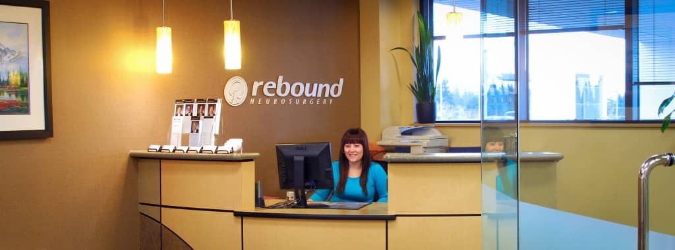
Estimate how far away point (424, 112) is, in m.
5.977
